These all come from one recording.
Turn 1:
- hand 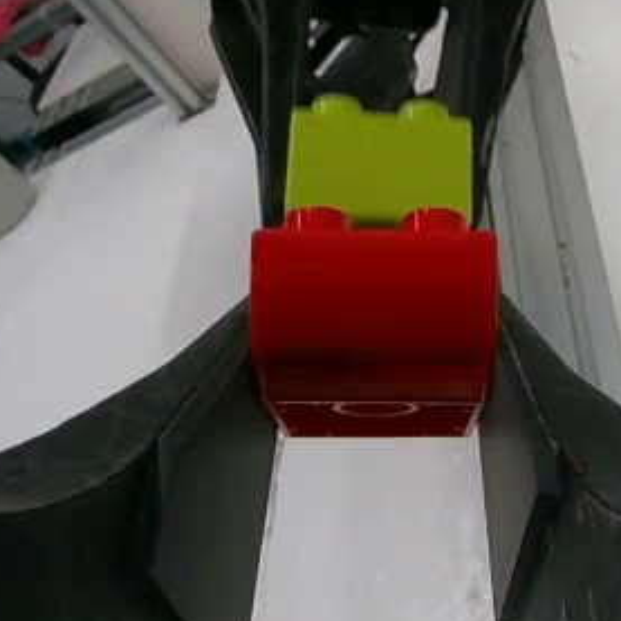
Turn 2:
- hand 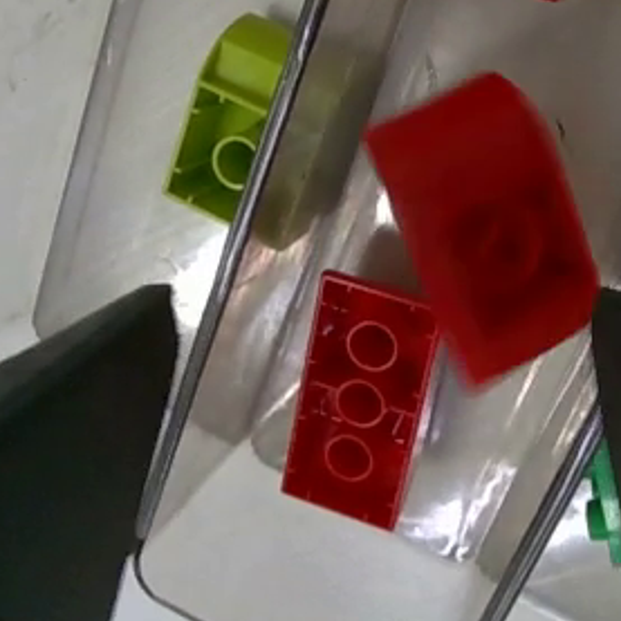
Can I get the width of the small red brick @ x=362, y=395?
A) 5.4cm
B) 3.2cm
B) 3.2cm
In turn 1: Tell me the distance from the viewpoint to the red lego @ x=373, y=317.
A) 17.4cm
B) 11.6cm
B) 11.6cm
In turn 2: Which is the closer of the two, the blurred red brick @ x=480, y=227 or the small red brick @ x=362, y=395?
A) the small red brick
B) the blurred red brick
B) the blurred red brick
